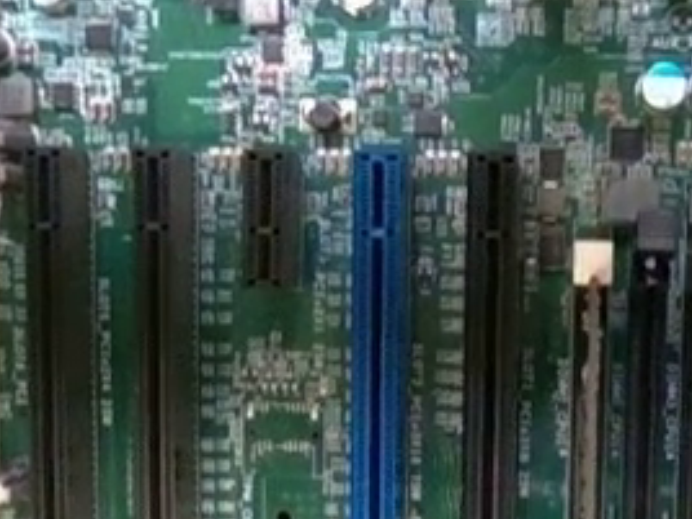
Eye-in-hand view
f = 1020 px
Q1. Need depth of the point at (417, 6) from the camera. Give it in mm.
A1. It's 193mm away.

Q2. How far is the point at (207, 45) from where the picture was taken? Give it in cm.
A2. 20.1cm or so.

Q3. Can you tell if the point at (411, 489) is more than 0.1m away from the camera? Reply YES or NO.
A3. YES

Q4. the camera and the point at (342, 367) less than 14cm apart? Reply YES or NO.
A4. NO

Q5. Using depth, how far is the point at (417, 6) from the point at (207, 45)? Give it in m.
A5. Approximately 0.040m.

